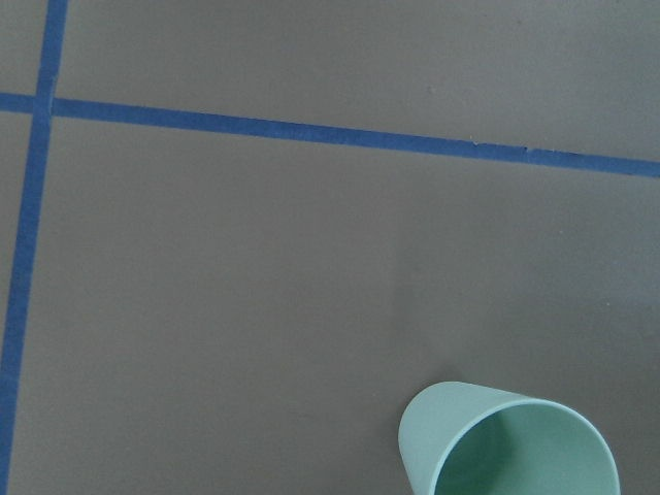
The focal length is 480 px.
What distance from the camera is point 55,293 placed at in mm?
243

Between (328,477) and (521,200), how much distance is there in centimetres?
18.7

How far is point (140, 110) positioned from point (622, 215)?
0.916 ft

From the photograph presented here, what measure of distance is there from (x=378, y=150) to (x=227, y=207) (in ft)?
0.294

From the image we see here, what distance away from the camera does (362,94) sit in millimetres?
268

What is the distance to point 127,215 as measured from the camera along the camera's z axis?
0.250 metres

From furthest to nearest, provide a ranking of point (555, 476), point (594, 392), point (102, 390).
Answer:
point (594, 392) > point (102, 390) > point (555, 476)

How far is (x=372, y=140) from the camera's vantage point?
268 mm

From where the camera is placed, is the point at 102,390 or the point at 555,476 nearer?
the point at 555,476

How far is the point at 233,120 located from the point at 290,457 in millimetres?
182

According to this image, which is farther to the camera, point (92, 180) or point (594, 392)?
point (594, 392)

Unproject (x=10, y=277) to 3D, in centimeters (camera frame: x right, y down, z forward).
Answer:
(-16.1, 1.4, 24.1)

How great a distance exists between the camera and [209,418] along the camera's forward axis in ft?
0.813

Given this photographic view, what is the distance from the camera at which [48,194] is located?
246 millimetres

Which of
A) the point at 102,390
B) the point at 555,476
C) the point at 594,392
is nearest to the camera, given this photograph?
the point at 555,476

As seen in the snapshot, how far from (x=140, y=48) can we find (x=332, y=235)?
14.3 cm

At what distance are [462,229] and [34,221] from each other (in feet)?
0.746

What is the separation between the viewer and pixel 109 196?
249 millimetres

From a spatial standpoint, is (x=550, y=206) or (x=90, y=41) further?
(x=550, y=206)

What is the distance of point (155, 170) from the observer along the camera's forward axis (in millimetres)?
253

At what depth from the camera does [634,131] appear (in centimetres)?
28.6

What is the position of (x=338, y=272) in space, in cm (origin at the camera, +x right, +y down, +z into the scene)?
(0.5, 1.3, 26.1)

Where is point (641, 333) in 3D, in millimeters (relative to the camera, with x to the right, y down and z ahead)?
(182, 49, 278)
